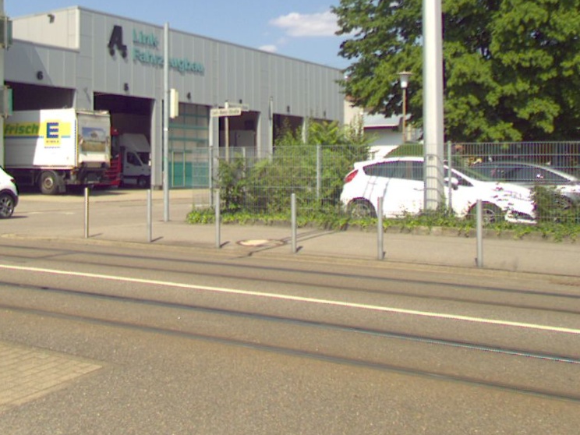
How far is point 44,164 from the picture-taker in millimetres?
32065

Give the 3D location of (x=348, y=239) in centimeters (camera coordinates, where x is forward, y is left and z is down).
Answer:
(1415, -98, 36)

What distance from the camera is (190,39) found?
4272 cm

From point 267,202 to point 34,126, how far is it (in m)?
18.6

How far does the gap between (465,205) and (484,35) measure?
57.5ft

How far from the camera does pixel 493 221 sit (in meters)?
15.0

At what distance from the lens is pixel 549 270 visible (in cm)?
1101

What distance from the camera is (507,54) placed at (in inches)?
1080

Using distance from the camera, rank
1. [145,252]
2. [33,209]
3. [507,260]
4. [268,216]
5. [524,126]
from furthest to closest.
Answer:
1. [524,126]
2. [33,209]
3. [268,216]
4. [145,252]
5. [507,260]

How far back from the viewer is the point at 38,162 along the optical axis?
32.2 meters

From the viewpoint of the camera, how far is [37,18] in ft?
118

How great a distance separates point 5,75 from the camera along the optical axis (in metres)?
31.2

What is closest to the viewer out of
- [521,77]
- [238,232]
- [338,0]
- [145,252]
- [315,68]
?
[145,252]

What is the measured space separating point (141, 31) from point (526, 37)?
63.9 ft

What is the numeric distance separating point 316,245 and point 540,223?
147 inches

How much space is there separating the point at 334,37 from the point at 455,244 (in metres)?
22.2

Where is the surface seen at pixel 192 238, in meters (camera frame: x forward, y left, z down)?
(14.56, 1.82, 0.39)

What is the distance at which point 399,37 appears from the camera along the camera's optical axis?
32.5 metres

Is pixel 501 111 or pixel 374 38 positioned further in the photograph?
pixel 374 38

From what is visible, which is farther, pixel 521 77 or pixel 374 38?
pixel 374 38

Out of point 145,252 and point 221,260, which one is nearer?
point 221,260

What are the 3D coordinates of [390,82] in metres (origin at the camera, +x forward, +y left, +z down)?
(29.10, -3.58, -4.83)

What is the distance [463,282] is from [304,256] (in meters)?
2.90
